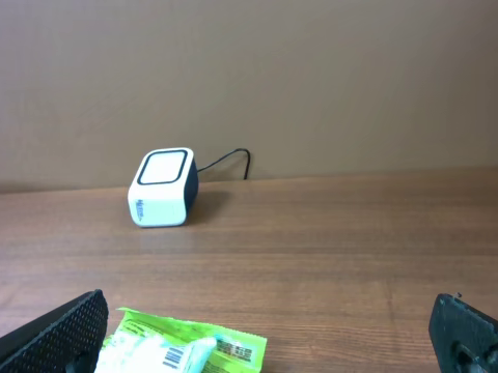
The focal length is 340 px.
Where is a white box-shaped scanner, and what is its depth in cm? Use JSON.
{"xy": [164, 185], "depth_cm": 50.3}
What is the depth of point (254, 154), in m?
0.625
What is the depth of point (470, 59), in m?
0.511
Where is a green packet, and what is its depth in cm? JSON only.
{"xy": [236, 357], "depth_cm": 26.5}
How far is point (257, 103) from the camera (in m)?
0.581
